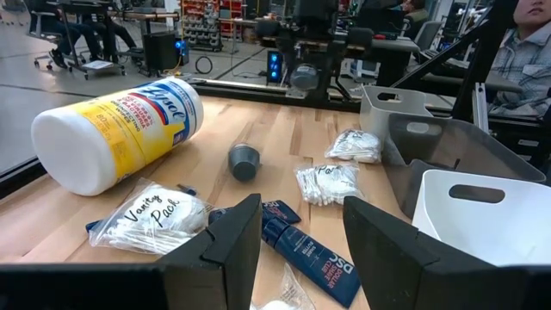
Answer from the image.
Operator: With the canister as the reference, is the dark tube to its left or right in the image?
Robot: right
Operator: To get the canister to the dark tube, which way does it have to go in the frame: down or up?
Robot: down
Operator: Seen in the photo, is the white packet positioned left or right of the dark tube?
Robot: left
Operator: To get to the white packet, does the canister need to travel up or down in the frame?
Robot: down
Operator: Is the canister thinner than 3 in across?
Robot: no
